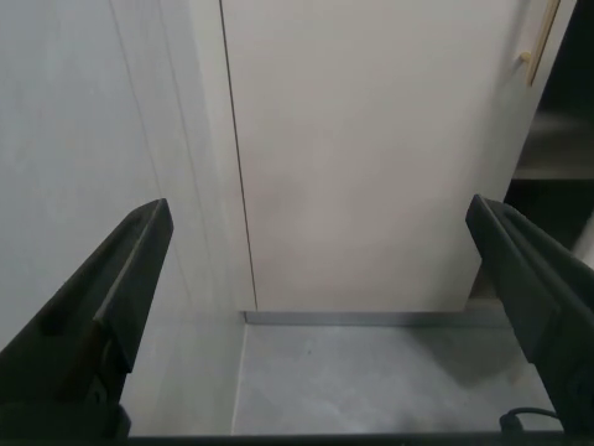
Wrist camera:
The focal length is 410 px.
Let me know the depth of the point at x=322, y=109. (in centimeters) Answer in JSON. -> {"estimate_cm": 49.3}
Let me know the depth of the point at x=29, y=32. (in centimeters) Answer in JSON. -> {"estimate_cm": 16.8}
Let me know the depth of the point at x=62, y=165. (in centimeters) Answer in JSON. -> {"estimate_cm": 19.2}
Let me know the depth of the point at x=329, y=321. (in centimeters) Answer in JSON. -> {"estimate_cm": 80.9}
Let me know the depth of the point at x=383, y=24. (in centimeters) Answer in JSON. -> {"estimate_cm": 43.7}
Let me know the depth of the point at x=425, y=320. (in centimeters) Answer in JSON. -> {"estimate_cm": 81.6}
